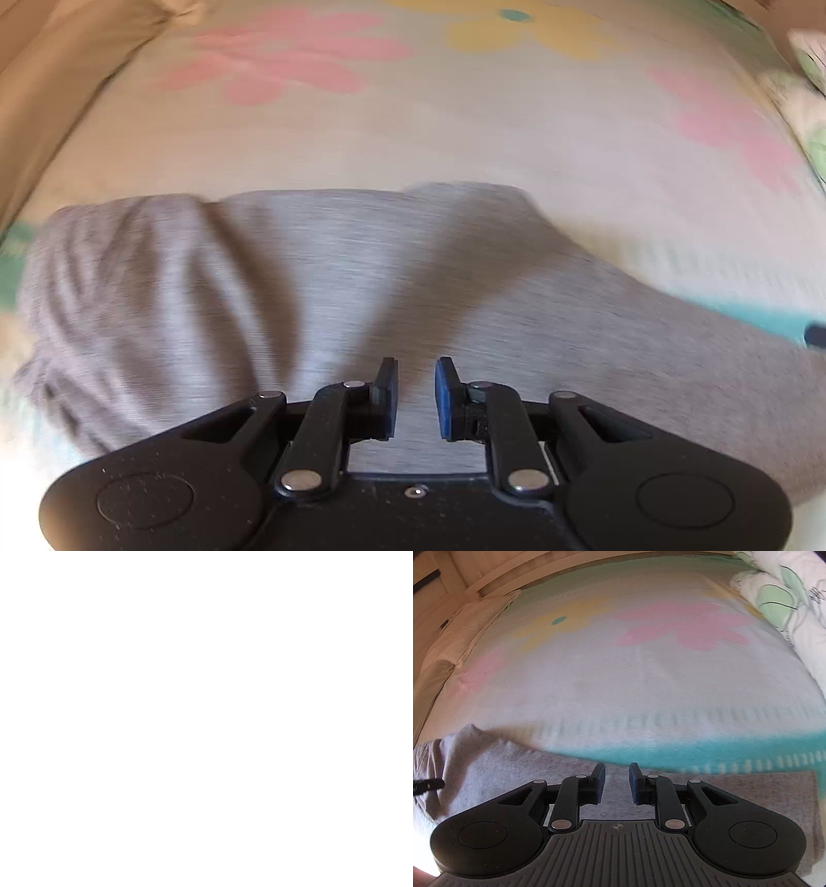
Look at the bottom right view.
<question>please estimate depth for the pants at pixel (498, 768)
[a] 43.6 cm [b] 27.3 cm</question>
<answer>b</answer>
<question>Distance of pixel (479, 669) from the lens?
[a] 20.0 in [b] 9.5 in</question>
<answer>a</answer>
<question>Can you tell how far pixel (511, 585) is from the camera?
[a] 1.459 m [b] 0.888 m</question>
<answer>b</answer>
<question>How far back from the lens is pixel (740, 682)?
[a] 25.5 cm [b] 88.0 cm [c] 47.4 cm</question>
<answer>a</answer>
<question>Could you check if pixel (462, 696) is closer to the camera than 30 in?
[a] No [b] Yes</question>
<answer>b</answer>
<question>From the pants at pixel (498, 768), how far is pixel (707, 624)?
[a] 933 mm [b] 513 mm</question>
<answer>b</answer>
